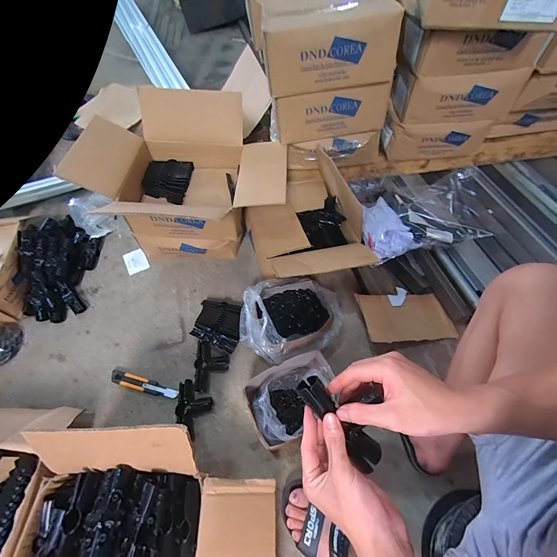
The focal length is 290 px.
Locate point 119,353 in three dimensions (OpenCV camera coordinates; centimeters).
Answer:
(-43.0, 20.5, 78.0)

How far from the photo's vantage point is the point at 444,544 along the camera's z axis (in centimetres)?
56.1

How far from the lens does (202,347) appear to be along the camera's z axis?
2.523 ft

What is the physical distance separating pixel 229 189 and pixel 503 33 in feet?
2.41

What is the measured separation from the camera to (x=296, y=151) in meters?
0.88

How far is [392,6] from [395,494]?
1044 mm

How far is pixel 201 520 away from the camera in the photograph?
0.49 metres

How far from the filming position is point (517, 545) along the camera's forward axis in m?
0.36

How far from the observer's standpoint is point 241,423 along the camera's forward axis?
27.50 inches

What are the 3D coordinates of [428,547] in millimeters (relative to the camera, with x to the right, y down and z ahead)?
(292, 524, 559)

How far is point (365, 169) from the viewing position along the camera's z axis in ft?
3.24

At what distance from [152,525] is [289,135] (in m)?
0.92

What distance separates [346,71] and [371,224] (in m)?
0.40

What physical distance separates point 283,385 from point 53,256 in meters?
0.79

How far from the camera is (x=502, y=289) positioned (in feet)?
1.55

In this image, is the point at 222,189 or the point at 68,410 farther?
the point at 222,189

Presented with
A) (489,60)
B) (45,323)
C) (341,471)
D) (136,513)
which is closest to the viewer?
(341,471)

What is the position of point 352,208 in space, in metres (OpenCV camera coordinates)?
(0.198, -0.188, 0.776)

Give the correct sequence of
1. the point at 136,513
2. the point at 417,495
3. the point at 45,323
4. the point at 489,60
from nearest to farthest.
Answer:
the point at 136,513
the point at 417,495
the point at 489,60
the point at 45,323

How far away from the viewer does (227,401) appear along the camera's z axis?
72.3 cm

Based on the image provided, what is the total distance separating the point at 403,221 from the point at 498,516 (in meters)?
0.67

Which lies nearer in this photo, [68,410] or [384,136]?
[68,410]

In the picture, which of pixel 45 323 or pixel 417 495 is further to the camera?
pixel 45 323
